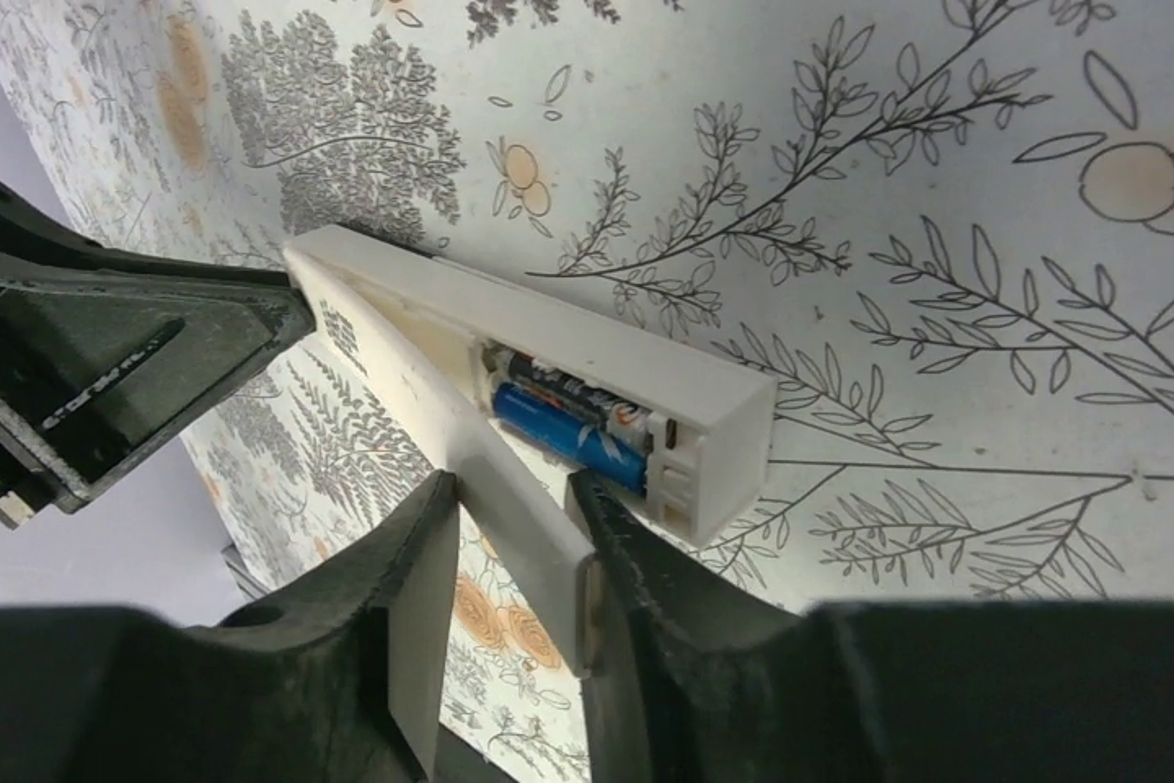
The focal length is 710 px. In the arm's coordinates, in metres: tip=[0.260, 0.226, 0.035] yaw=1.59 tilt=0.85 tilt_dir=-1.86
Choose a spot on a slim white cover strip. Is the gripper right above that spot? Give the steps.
Slim white cover strip: pixel (472, 441)
Spot straight below the gripper: (544, 465)
Error right in the picture: about -0.002 m
Error up in the picture: about 0.017 m
Picture right, in the arm's axes = (cos(yaw), sin(yaw)) = (cos(1.59), sin(1.59)) = (-0.019, 1.000)
Picture up, in the arm's axes = (-sin(yaw), cos(yaw)) = (-1.000, -0.019)
Move = error right * picture right + error up * picture up = -0.002 * (-0.019, 1.000) + 0.017 * (-1.000, -0.019) = (-0.017, -0.002) m
New position = tip + move = (0.260, 0.226) + (-0.017, -0.002) = (0.243, 0.224) m
Distance to move = sqrt((-0.017)^2 + (-0.002)^2) = 0.017 m
Lined up (within 0.02 m)? 0.017 < 0.02, so yes
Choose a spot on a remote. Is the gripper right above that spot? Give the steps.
Remote: pixel (553, 318)
Spot straight below the gripper: (544, 465)
Error right in the picture: about -0.013 m
Error up in the picture: about 0.025 m
Picture right, in the arm's axes = (cos(yaw), sin(yaw)) = (cos(1.59), sin(1.59)) = (-0.019, 1.000)
Picture up, in the arm's axes = (-sin(yaw), cos(yaw)) = (-1.000, -0.019)
Move = error right * picture right + error up * picture up = -0.013 * (-0.019, 1.000) + 0.025 * (-1.000, -0.019) = (-0.025, -0.013) m
New position = tip + move = (0.260, 0.226) + (-0.025, -0.013) = (0.235, 0.213) m
Distance to move = sqrt((-0.025)^2 + (-0.013)^2) = 0.028 m
Lined up (within 0.02 m)? 0.028 >= 0.02, so no
